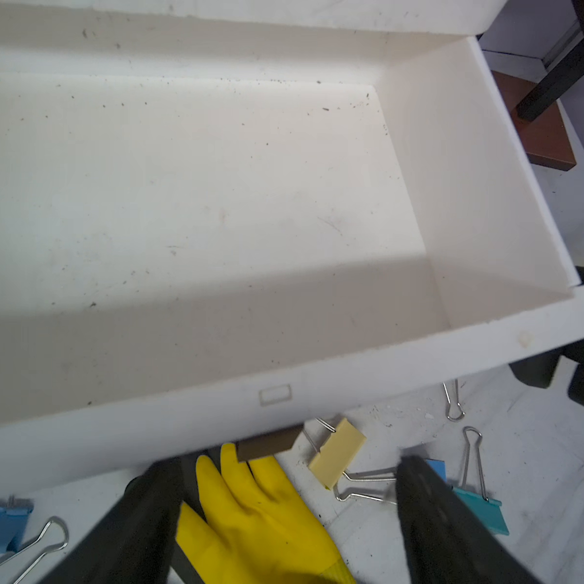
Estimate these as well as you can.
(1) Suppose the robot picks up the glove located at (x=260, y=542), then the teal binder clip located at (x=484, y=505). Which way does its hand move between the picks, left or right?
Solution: right
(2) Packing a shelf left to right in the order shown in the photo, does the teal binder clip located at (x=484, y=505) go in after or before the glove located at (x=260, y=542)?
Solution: after
